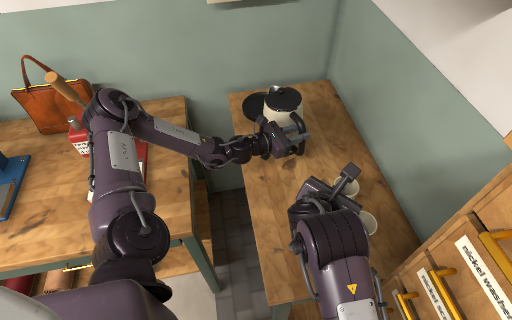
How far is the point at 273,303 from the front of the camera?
2.701 feet

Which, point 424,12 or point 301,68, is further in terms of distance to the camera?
point 301,68

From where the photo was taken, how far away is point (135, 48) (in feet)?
3.821

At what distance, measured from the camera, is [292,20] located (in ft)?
3.919

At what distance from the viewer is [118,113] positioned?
0.588 meters

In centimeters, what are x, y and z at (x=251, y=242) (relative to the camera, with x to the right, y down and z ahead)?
(-2.8, 51.7, 183.7)

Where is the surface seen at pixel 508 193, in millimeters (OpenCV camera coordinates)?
(206, 27, 239)

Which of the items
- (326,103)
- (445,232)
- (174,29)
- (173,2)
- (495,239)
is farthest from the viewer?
(326,103)

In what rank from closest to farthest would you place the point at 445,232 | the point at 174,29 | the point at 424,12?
the point at 445,232 → the point at 424,12 → the point at 174,29

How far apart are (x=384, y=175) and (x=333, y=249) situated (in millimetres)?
807

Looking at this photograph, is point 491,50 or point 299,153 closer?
point 491,50

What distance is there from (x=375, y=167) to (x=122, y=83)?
43.36 inches

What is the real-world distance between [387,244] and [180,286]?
1.243 metres

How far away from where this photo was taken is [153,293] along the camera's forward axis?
1.462ft

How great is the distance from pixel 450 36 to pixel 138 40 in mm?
1035

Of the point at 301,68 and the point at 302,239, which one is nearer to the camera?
the point at 302,239

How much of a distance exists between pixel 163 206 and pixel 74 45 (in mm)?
708

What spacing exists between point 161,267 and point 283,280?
0.876 m

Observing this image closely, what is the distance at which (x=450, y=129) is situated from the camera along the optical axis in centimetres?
71.2

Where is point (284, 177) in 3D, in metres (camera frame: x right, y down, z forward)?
(0.104, 0.064, 1.071)

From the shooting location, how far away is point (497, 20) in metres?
0.555

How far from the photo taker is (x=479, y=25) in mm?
593

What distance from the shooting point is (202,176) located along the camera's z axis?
1802mm
